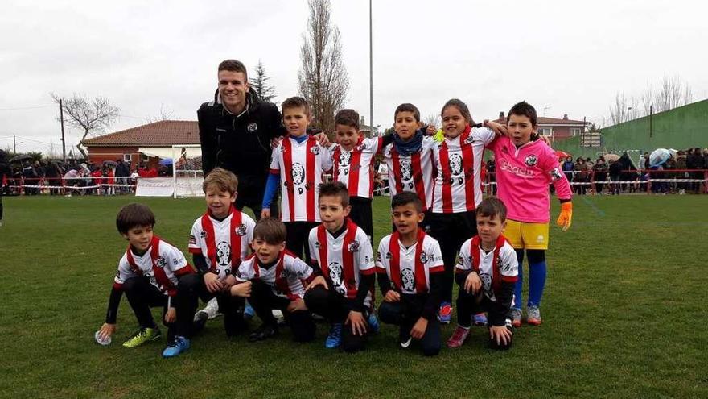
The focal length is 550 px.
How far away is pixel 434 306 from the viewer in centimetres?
398

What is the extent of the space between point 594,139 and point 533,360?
109ft

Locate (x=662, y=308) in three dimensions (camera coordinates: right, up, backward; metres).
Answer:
(2.70, -0.95, -4.86)

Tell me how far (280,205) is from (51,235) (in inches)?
289

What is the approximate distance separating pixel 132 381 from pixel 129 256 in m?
1.05

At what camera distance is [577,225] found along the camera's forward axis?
11367 millimetres

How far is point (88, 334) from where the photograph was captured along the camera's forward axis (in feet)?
14.5

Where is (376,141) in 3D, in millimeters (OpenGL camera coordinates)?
(200, 506, -4840)

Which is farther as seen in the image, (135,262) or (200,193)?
(200,193)

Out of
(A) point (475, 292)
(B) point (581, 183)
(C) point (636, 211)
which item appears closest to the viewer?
(A) point (475, 292)

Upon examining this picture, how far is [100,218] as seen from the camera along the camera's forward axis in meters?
14.2

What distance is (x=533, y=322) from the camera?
4.50 meters

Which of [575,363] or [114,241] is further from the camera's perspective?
[114,241]

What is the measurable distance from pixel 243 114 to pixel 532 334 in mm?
2987

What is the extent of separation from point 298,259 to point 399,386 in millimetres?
1328

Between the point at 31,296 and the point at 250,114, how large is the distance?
3071mm

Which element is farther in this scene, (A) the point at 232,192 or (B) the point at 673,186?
(B) the point at 673,186

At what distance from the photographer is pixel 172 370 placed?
3.63 metres

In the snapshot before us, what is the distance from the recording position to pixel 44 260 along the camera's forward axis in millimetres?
7789

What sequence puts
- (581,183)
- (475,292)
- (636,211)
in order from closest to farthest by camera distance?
(475,292)
(636,211)
(581,183)

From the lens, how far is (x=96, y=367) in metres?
3.69

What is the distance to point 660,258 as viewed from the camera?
731cm

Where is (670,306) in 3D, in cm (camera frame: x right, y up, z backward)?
(280, -95, -490)
